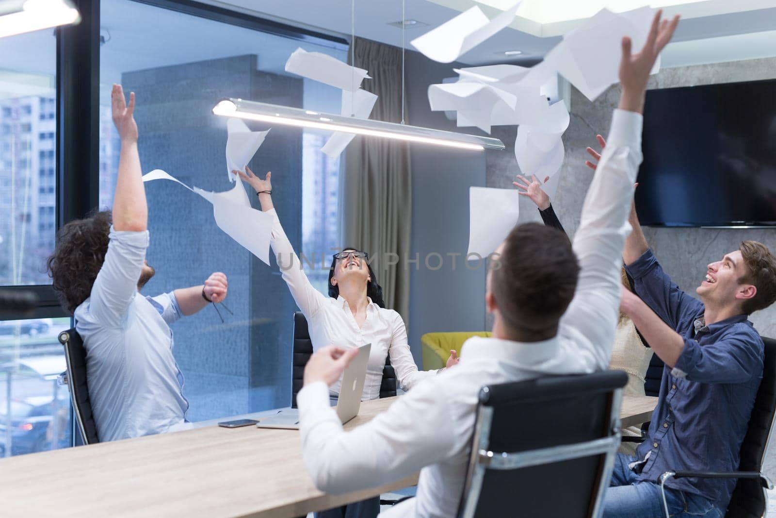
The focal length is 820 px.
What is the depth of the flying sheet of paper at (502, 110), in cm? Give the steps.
Edge pixels: (451, 106), (547, 112)
Actual size ≈ 30.6 cm
Size in the image = √((547 - 451)² + (112 - 106)²) = 96 px
Distance = focal length · actual size / size in the image = 820 · 30.6 / 96 = 261.4 cm
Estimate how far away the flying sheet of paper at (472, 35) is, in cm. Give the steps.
Edge pixels: (424, 55), (521, 1)
Actual size ≈ 29.8 cm
Size in the image = √((521 - 424)² + (55 - 1)²) = 111 px
Distance = focal length · actual size / size in the image = 820 · 29.8 / 111 = 220.1 cm
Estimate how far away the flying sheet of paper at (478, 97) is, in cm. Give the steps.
Edge pixels: (428, 97), (515, 95)
Actual size ≈ 25.9 cm
Size in the image = √((515 - 428)² + (97 - 95)²) = 87 px
Distance = focal length · actual size / size in the image = 820 · 25.9 / 87 = 244.1 cm
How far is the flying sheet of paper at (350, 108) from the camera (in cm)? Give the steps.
Edge pixels: (362, 89), (331, 158)
Actual size ≈ 30.3 cm
Size in the image = √((362 - 331)² + (158 - 89)²) = 76 px
Distance = focal length · actual size / size in the image = 820 · 30.3 / 76 = 326.9 cm
